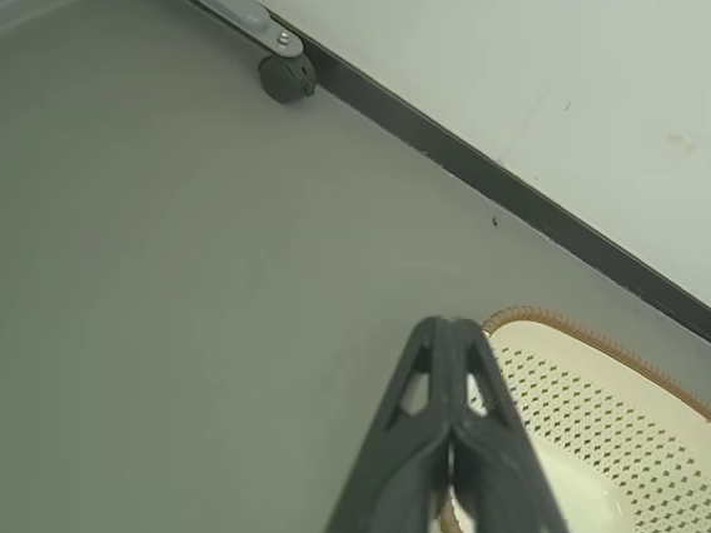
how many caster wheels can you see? One caster wheel is visible, near the top of the photo.
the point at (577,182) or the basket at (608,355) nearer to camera The nearer one is the basket at (608,355).
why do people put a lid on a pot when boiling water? A lid traps heat and steam, so the water boils faster and uses less energy.
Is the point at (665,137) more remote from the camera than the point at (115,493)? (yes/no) yes
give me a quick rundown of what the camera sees The view looks down at a plain grey floor, with a white wall and dark baseboard running along the upper right. A cream perforated basket with a tan braided rim sits at the lower right, partly behind the dark gripper. A dark caster on a light-coloured frame is near the top.
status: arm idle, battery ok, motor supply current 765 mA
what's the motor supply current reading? 765 mA
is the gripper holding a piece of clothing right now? No, there's no clothing in the gripper.
